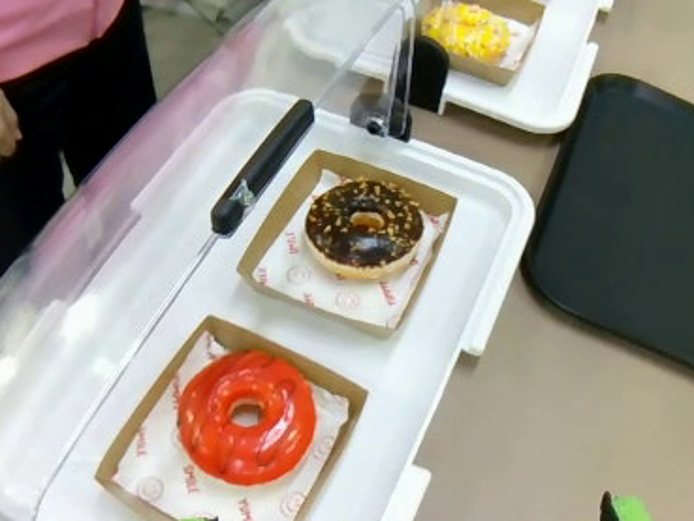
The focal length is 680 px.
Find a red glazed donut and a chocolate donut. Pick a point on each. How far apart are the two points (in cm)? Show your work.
Red glazed donut: pixel (239, 454), depth ≈ 41.9 cm
Chocolate donut: pixel (362, 224), depth ≈ 53.2 cm
Difference in the image plane ≈ 17.7 cm
Depth difference = 53.2 − 41.9 = 11.3 cm
Distance = √(difference in the image plane² + depth difference²) = √(17.7² + 11.3²) = 21.0 cm
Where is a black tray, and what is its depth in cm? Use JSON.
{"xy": [666, 234], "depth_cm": 59.3}
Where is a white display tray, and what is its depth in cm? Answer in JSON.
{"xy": [540, 100], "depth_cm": 66.4}
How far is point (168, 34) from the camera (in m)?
2.060
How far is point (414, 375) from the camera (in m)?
0.496
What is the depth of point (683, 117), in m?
0.686
